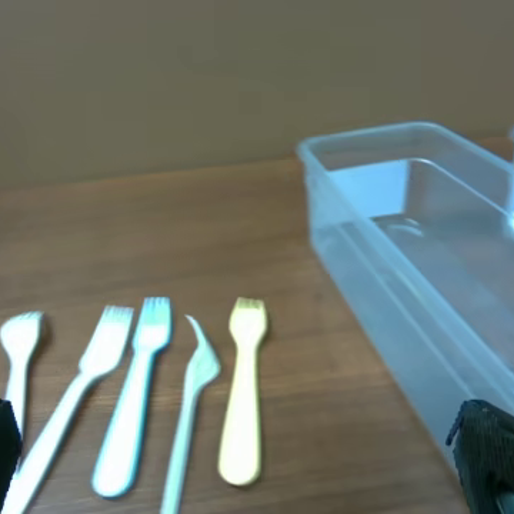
Q1. How far is it from the fingertips to the white fork at (x=100, y=359) (millimeters)? No need to be exact.
A1. 267

